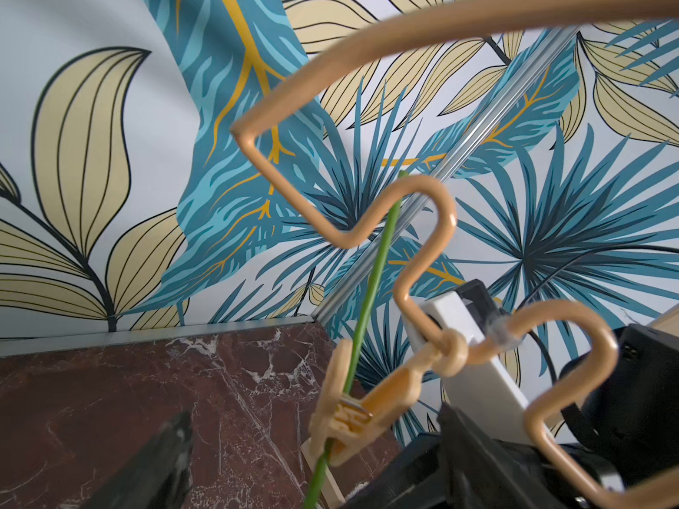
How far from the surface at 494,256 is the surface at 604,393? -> 532 mm
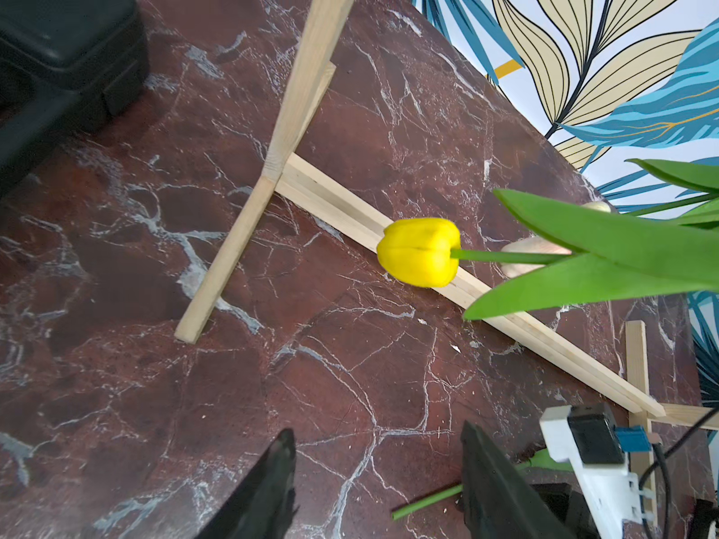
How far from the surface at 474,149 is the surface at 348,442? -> 377 mm
